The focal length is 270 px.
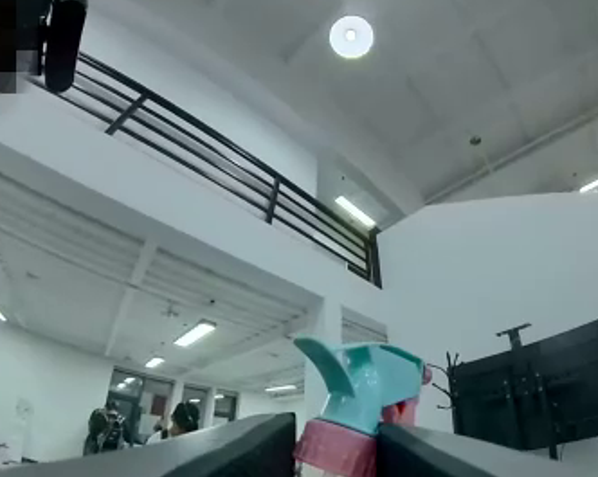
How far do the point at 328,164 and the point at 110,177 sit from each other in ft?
10.822

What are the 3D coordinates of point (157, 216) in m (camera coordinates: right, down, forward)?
(-0.952, -0.163, 1.797)

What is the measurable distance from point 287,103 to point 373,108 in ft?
4.383

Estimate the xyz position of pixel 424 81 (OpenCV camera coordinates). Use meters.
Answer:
(1.748, -2.384, 3.583)

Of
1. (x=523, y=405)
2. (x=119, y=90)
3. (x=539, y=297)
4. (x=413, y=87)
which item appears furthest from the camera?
(x=413, y=87)

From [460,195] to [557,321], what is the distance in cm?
394.7

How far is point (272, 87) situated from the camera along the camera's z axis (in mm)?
3635

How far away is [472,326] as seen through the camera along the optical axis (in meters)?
1.852

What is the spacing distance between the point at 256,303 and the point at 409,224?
1.963 m

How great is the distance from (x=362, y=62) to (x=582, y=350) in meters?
4.138

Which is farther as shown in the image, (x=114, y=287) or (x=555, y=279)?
(x=114, y=287)

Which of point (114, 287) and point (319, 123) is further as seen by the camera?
point (319, 123)

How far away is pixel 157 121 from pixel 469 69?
4061 mm

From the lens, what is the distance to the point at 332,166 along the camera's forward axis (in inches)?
174.51

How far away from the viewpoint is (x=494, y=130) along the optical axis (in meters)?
3.831

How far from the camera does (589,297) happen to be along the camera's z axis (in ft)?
4.041

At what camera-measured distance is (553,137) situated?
11.667 ft

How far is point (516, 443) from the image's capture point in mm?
1012

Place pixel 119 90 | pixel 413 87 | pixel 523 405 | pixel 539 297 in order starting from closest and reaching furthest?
1. pixel 523 405
2. pixel 539 297
3. pixel 119 90
4. pixel 413 87

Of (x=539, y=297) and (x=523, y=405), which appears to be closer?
(x=523, y=405)

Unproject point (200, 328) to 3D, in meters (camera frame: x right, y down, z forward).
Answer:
(-1.187, 1.032, 3.076)

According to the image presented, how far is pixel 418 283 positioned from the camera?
2519 millimetres

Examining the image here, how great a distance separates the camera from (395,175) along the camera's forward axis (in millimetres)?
4867
